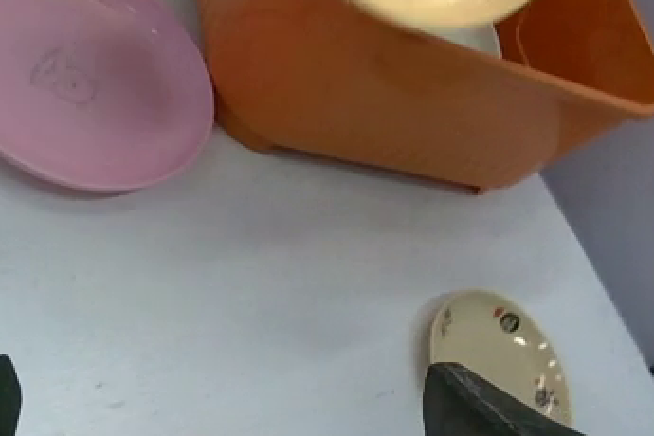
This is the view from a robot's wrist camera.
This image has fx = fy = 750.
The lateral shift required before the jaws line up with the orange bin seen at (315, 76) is 2.0 inches right.
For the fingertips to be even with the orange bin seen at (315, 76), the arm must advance 13.3 inches.
